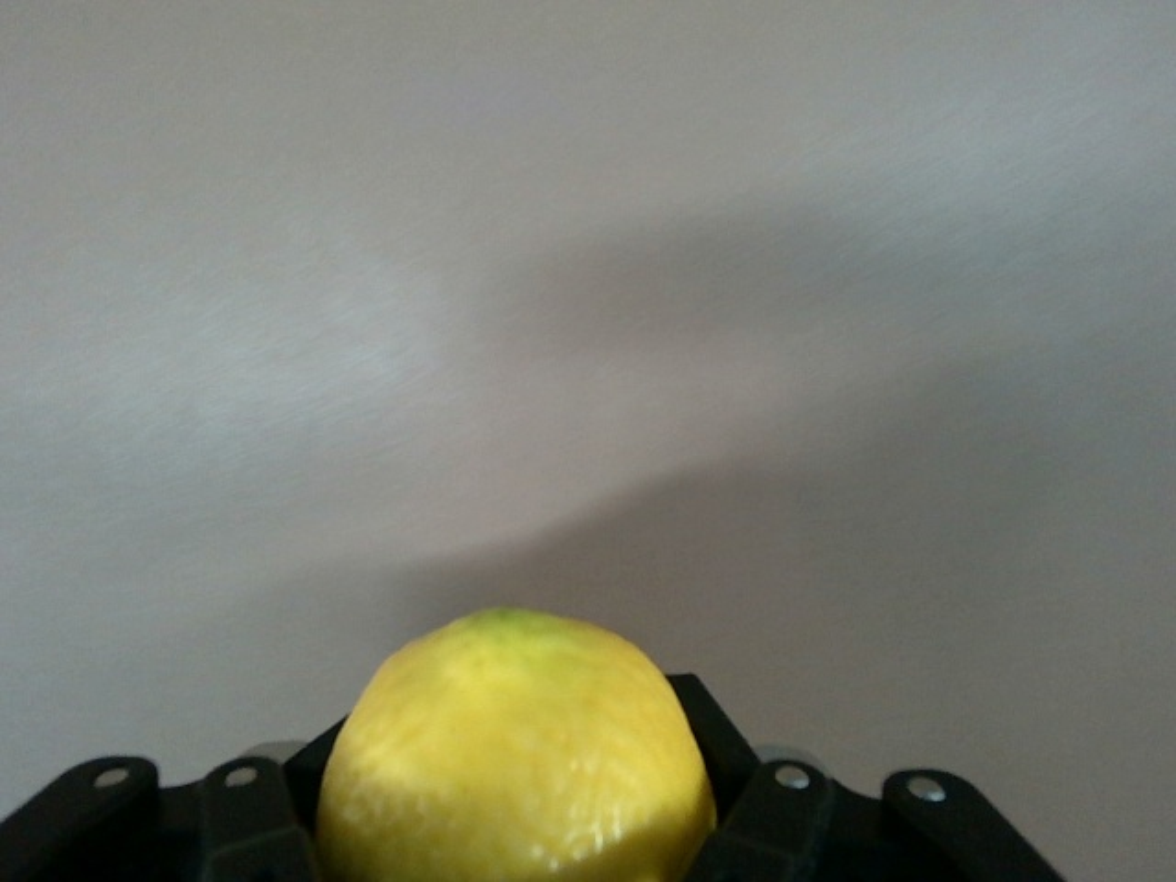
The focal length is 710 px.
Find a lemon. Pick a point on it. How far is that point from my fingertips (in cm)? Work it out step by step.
Where the fingertips would meet: at (549, 718), depth ≈ 16.4 cm
Lemon: at (520, 745), depth ≈ 9.5 cm
Ahead = object depth − fingertip depth = 9.5 − 16.4 = -6.9 cm
Right of the fingertips ≈ 0.1 cm
Down from the fingertips ≈ -2.3 cm
Total distance = √(ahead² + right² + down²) = √((-6.9)² + 0.1² + (-2.3)²) = 7.3 cm
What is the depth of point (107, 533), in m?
0.195
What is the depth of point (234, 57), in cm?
17.5
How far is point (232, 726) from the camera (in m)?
0.205
